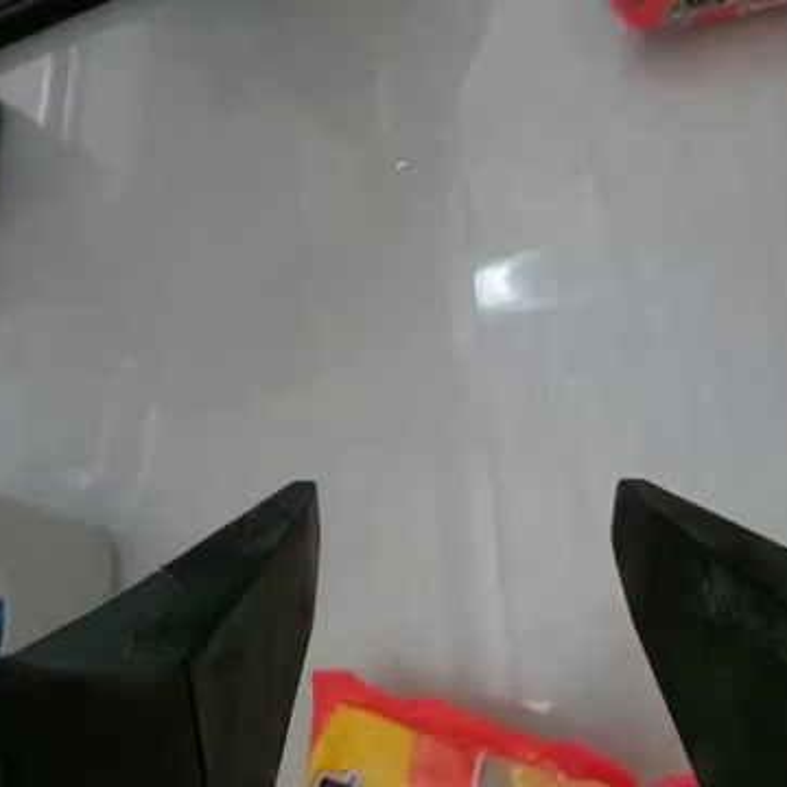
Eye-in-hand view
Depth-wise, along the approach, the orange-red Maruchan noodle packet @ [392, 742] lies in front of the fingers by 8.0 centimeters.
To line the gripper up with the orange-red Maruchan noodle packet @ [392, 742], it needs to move 1.5 centimeters to the left.
